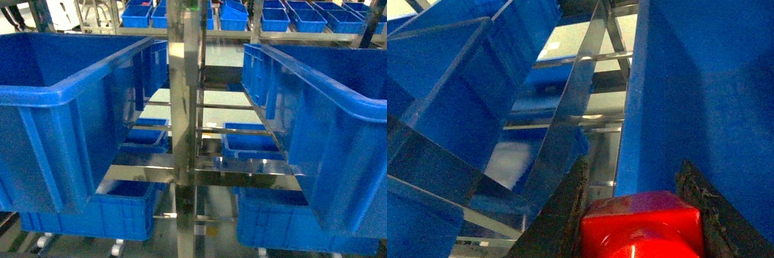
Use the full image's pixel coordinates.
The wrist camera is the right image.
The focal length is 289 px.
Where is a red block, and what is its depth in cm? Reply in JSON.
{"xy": [643, 231], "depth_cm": 7.3}
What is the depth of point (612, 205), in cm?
8.7
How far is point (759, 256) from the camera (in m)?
0.061
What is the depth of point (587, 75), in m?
0.699
